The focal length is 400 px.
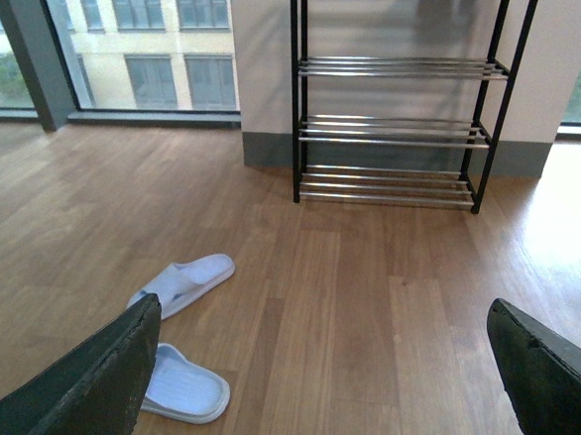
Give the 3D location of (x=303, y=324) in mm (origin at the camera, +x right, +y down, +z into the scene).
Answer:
(25, 204, 748)

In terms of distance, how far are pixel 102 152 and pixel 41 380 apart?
5.042 ft

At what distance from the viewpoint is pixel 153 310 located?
0.092 meters

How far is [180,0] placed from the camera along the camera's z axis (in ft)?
4.903

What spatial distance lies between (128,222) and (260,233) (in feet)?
1.176

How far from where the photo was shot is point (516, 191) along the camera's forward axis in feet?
3.790

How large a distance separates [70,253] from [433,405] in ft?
2.780

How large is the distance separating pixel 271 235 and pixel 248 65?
0.510 m

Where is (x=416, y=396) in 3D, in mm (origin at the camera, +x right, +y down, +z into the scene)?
(201, 286, 622)

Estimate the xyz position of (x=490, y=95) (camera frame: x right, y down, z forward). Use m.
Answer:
(0.564, -0.344, 1.105)

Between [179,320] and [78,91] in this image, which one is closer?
[179,320]

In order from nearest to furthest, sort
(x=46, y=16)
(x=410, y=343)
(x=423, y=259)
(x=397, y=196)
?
(x=410, y=343), (x=423, y=259), (x=397, y=196), (x=46, y=16)

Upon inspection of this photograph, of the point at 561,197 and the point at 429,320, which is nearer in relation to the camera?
the point at 429,320

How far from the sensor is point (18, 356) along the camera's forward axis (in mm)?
708

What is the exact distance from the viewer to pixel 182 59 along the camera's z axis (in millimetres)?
1609

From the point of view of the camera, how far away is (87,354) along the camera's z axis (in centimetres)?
7.4

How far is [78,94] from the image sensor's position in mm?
1714

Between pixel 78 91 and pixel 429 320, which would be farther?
pixel 78 91

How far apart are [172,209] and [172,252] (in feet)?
0.640

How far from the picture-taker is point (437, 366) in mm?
666

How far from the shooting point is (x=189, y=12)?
151.4 centimetres

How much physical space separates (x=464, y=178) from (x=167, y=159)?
3.240 feet

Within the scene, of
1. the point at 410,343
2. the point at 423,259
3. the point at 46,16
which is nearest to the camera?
the point at 410,343
